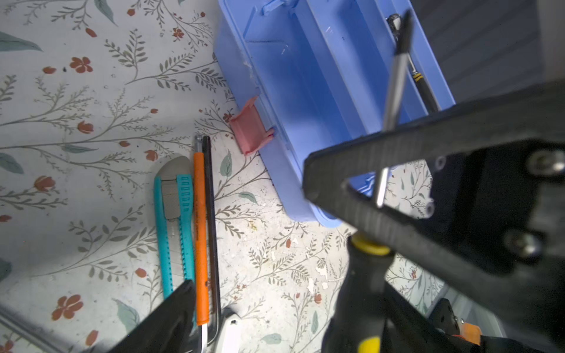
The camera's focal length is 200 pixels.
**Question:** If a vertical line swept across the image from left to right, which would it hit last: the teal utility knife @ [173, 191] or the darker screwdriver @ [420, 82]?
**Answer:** the darker screwdriver

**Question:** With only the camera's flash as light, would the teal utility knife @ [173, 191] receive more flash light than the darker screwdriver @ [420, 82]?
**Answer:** yes

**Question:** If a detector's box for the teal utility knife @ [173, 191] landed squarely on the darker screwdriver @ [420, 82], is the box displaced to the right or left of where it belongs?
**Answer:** right

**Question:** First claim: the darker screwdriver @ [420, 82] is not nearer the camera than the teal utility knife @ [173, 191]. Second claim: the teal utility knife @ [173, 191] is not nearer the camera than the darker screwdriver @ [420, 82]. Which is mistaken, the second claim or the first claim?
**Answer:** the second claim

